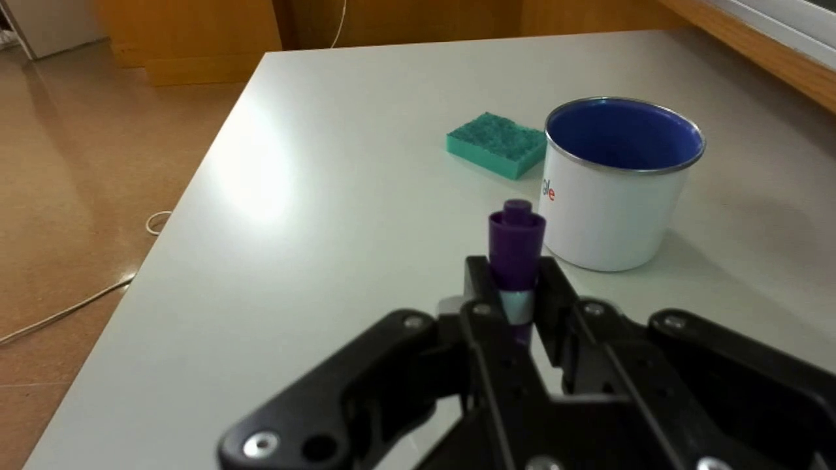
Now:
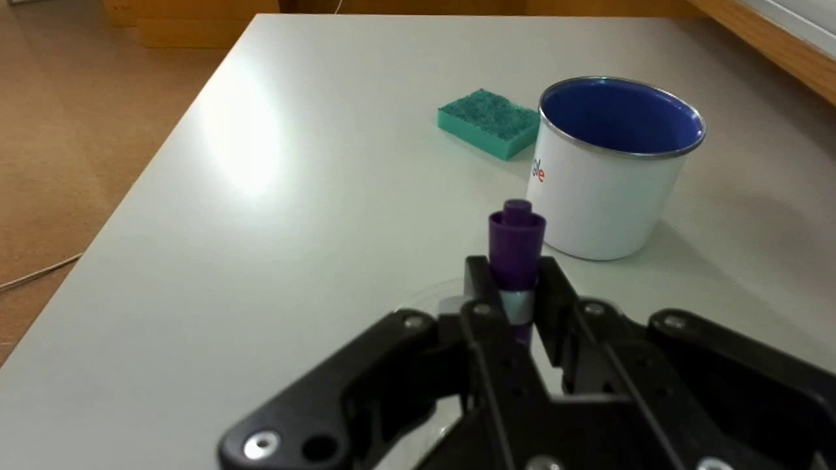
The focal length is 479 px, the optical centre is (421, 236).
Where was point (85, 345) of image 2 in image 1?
[133, 381]
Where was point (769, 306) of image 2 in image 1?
[781, 307]
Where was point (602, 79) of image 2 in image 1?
[603, 100]
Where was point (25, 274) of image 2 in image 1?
[49, 314]
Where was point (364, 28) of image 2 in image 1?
[369, 60]
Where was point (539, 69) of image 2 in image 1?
[540, 89]
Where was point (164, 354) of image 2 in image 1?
[206, 385]
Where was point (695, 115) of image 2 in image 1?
[694, 129]
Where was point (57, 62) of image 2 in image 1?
[70, 107]
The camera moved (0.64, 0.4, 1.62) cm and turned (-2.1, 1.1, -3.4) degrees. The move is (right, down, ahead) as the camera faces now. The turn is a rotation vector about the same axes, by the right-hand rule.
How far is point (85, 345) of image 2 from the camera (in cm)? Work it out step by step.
Same point in image 1: (133, 381)
Lens distortion: small
Corrected for the turn = (133, 381) rotated by (2.1, -1.1, 3.4) degrees = (116, 346)
Shift in x = 116 - 85 = 31 px
Pixels from centre = 116 - 421 = -305 px
Depth = (focal length * move right - pixels from centre * move ahead) / shift = (479 * 0.64 - (-305) * 1.62) / 31 = (306.56 - (-494.1)) / 31 = 800.66 / 31 = 25.8 cm
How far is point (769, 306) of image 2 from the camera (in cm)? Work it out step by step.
Same point in image 1: (781, 307)
Lens distortion: small
Corrected for the turn = (781, 307) rotated by (2.1, -1.1, 3.4) degrees = (761, 309)
Shift in x = 761 - 769 = -8 px, too small to triangulate
Depth by eye ~ 30.8 cm
